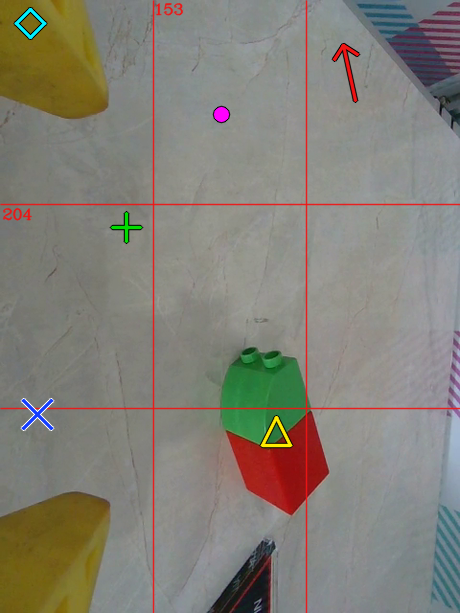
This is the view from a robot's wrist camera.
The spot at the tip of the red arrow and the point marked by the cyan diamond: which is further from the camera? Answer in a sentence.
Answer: The spot at the tip of the red arrow is more distant.
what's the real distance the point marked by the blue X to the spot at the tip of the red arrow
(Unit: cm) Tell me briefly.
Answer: roughly 28.5 cm
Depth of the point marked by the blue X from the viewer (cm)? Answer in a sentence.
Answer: I'd say 13.5 cm.
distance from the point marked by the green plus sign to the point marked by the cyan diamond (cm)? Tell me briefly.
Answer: About 9.3 cm, straight-line.
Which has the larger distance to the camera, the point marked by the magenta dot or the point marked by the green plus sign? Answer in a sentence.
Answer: My answer is the point marked by the magenta dot.
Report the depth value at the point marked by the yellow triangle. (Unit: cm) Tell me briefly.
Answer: Close to 16.8 cm.
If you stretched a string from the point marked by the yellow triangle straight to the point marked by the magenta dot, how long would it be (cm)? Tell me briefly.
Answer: Straight line: 15.5 cm.
